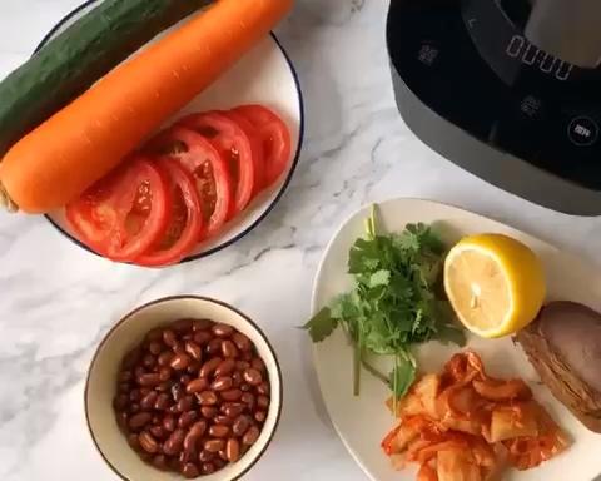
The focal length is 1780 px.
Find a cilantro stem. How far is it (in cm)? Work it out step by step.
Location: (357, 370)
Edge pixels: (356, 395), (358, 342)
Span in the image = √((358 - 356)² + (395 - 342)²) = 53 px
Real span ≈ 3.3 cm
Depth = focal length × real span / span in the image = 1780 × 3.3 / 53 = 110.8 cm
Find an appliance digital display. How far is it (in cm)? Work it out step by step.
Location: (539, 58)
Edge pixels: (508, 43), (570, 74)
Span in the image = √((570 - 508)² + (74 - 43)²) = 69 px
Real span ≈ 3.8 cm
Depth = focal length × real span / span in the image = 1780 × 3.8 / 69 = 98.0 cm
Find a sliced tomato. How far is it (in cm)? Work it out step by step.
Location: (200, 172)
Edge pixels: (173, 127), (227, 219)
Span in the image = √((227 - 173)² + (219 - 127)²) = 107 px
Real span ≈ 6.7 cm
Depth = focal length × real span / span in the image = 1780 × 6.7 / 107 = 111.5 cm
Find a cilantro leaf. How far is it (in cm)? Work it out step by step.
Location: (321, 325)
Edge pixels: (311, 338), (329, 310)
Span in the image = √((329 - 311)² + (338 - 310)²) = 33 px
Real span ≈ 2.1 cm
Depth = focal length × real span / span in the image = 1780 × 2.1 / 33 = 113.3 cm
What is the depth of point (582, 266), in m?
1.108
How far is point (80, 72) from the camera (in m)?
1.116
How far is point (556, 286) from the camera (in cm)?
111.3
